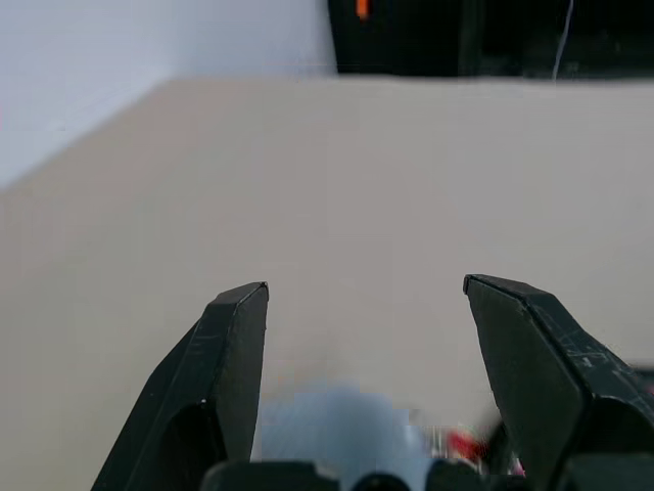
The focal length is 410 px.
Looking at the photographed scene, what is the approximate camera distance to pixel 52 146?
508 mm

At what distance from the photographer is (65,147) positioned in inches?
19.72

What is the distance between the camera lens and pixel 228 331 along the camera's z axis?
7.2 cm

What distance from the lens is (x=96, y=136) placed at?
512 mm

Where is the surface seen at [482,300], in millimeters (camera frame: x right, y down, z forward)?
(37, 13, 97)

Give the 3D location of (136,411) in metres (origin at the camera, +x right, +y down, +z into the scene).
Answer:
(-0.030, 0.025, 0.062)

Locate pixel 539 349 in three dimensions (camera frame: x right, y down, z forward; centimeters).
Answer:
(3.7, 1.8, 7.0)

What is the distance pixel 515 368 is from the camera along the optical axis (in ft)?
0.258

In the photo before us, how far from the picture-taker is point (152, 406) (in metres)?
0.062

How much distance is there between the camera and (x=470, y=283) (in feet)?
0.344

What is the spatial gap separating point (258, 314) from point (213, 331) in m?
0.020

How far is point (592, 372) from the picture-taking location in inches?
2.44

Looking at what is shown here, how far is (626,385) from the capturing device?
0.199 feet
